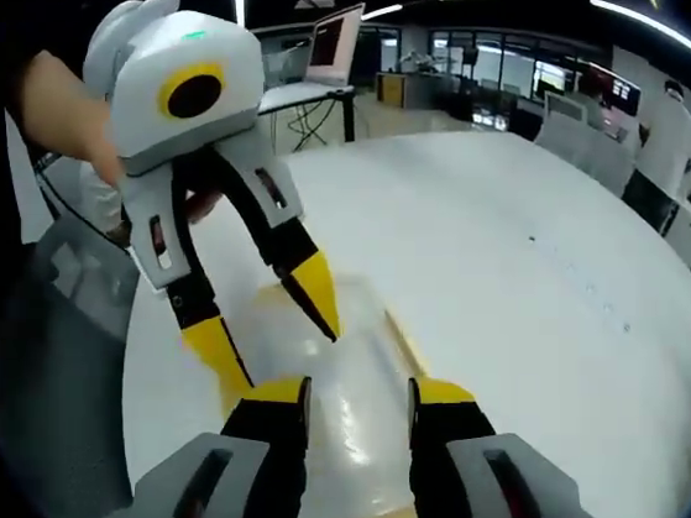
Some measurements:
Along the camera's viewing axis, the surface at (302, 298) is 5.4in out.
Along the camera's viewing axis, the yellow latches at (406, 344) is 9.0in out.
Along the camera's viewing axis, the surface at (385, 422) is 7.0in out.
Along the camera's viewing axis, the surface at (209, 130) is 3.9in out.
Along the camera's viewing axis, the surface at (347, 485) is 5.5in out.
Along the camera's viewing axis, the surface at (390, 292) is 10.8in out.
